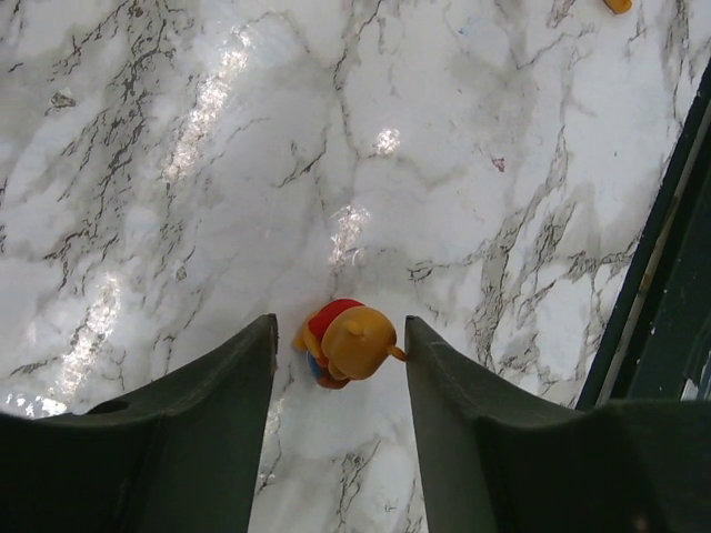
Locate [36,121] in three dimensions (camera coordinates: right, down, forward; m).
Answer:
(-0.108, -0.050, 0.145)

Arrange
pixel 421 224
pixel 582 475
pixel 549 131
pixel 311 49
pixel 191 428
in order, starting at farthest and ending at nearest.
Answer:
pixel 549 131, pixel 421 224, pixel 311 49, pixel 191 428, pixel 582 475

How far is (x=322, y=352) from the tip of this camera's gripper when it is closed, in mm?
15

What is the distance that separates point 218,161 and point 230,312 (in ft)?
0.192

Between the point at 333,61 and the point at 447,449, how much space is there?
16.1 centimetres

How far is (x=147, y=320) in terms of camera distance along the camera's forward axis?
6.26 inches

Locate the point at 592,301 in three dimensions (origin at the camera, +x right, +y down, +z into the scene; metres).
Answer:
(0.131, 0.017, 0.242)

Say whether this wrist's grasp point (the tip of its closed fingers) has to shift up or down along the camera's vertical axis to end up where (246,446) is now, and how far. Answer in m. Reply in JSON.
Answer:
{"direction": "down", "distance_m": 0.024}

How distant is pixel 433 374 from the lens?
0.093 meters

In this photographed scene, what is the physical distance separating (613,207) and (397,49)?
0.152 metres

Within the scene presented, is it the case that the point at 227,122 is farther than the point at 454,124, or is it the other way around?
the point at 454,124

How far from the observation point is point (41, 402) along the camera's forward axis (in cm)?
14.8

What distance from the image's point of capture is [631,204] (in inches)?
9.89

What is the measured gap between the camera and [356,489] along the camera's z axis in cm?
19.2

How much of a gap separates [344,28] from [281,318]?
12.5 cm

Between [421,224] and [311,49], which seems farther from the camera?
[421,224]

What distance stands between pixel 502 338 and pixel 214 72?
177mm

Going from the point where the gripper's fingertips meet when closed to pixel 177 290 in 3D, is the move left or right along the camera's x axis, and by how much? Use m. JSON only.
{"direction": "left", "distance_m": 0.062}

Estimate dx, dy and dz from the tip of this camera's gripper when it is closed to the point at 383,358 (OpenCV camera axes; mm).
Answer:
(15, 11, 1)

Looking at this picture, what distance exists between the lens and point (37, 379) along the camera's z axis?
0.482 ft

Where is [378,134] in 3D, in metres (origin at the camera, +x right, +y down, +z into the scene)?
(0.009, -0.060, 0.191)

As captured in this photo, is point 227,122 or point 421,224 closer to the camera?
point 227,122

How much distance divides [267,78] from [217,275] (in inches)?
3.18

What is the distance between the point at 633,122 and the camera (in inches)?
9.82

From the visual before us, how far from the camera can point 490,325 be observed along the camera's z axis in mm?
216

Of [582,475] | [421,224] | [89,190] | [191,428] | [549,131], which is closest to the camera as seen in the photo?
[582,475]

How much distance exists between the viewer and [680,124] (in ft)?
0.868
